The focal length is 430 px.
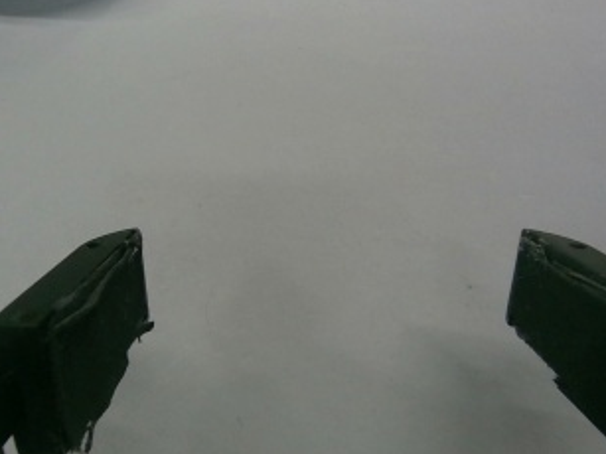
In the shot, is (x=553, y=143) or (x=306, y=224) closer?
(x=306, y=224)

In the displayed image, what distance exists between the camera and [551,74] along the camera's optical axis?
0.642ft

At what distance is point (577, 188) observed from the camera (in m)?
0.154

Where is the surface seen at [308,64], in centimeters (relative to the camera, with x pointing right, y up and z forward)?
(0.3, 7.7, 20.3)

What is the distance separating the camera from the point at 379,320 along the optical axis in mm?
125

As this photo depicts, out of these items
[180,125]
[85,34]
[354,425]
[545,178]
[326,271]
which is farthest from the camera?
[85,34]

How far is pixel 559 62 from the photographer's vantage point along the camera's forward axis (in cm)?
20.1

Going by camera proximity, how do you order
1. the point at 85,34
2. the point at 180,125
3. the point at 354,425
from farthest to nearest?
the point at 85,34
the point at 180,125
the point at 354,425

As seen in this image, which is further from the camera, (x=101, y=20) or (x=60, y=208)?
(x=101, y=20)

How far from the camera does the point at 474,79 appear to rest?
7.60 inches

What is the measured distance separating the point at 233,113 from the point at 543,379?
0.476 feet

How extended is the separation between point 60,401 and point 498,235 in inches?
5.12

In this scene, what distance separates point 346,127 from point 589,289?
11.9cm

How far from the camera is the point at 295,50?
0.212 meters

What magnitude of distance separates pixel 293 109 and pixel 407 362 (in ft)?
0.372

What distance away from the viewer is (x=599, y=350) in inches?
2.78

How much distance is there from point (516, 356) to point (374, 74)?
0.134m

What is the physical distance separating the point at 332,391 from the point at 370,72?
14.5 centimetres

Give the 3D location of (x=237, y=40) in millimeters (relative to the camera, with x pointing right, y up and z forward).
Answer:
(-34, 96, 218)

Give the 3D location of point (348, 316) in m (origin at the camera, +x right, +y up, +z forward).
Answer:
(0.013, -0.026, 0.126)

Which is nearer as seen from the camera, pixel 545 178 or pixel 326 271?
pixel 326 271

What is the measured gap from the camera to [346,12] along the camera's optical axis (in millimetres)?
233

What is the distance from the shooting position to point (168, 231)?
0.145 m
